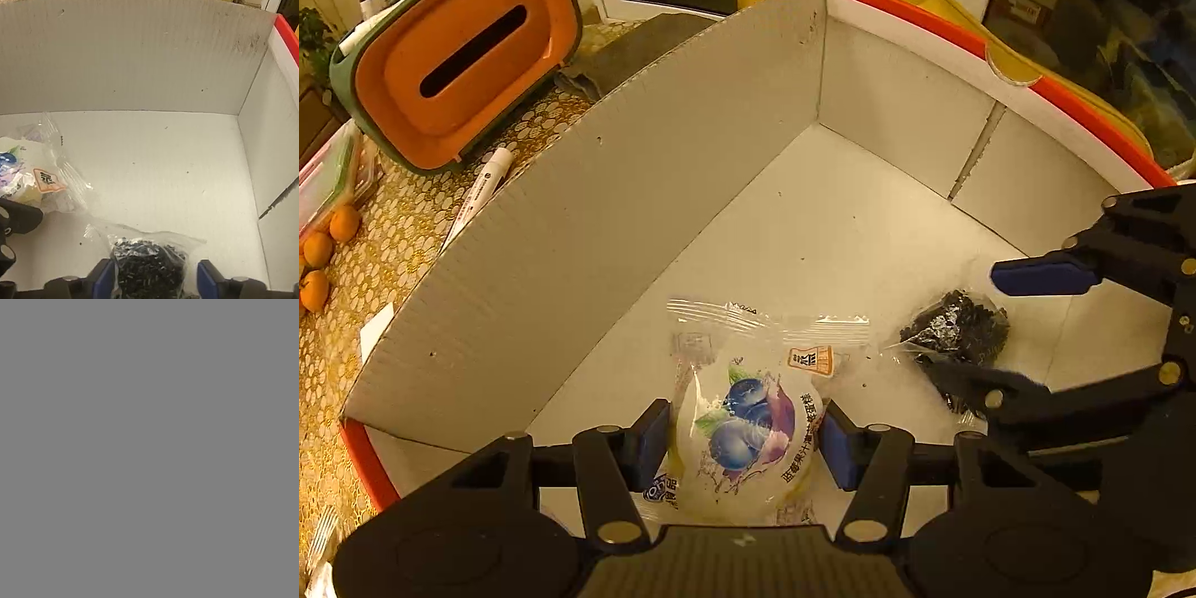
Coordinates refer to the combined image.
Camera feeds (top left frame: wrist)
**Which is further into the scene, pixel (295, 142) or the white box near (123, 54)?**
The white box near (123, 54).

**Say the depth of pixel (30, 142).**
7.0 in.

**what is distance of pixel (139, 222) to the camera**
7.7 in.

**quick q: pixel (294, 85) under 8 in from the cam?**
Yes.

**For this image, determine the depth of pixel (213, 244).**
7.5 in.

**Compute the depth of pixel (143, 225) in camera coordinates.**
7.7 in.

